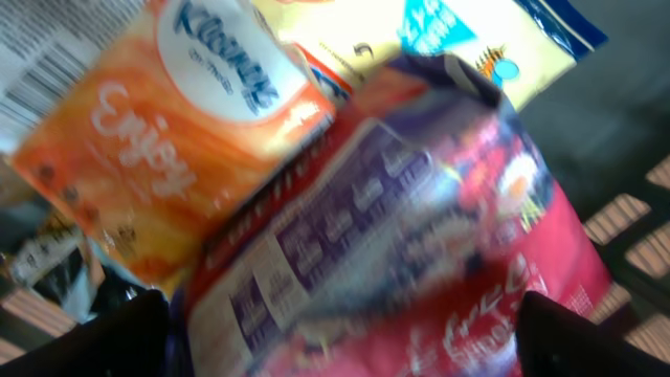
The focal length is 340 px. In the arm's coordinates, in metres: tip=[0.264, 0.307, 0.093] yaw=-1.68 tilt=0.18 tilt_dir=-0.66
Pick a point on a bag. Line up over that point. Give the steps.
Bag: at (369, 272)
Going straight down, the gripper lands at: (333, 309)
Offset right in the picture ≈ 0.006 m
Offset up in the picture ≈ 0.023 m
Picture right, in the arm's axes = (cos(yaw), sin(yaw)) = (cos(-1.68), sin(-1.68)) = (-0.109, -0.994)
Picture up, in the arm's axes = (-sin(yaw), cos(yaw)) = (0.994, -0.109)
Move = offset right × picture right + offset up × picture up = 0.006 × (-0.109, -0.994) + 0.023 × (0.994, -0.109) = (0.022, -0.008) m
Goal = tip + move = (0.264, 0.307) + (0.022, -0.008) = (0.286, 0.299) m
Length of the move = √(0.022² + (-0.008)²) = 0.023 m
Lined up already (within 0.02 m)? 0.023 ≥ 0.02, so no
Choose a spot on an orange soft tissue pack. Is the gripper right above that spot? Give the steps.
Orange soft tissue pack: at (194, 109)
Going straight down, the gripper lands at: (333, 309)
Offset right in the picture ≈ -0.034 m
Offset up in the picture ≈ 0.055 m
Picture right, in the arm's axes = (cos(yaw), sin(yaw)) = (cos(-1.68), sin(-1.68)) = (-0.109, -0.994)
Picture up, in the arm's axes = (-sin(yaw), cos(yaw)) = (0.994, -0.109)
Move = offset right × picture right + offset up × picture up = -0.034 × (-0.109, -0.994) + 0.055 × (0.994, -0.109) = (0.058, 0.028) m
Goal = tip + move = (0.264, 0.307) + (0.058, 0.028) = (0.322, 0.335) m
Length of the move = √(0.058² + 0.028²) = 0.064 m
Lined up (within 0.02 m)? 0.064 ≥ 0.02, so no
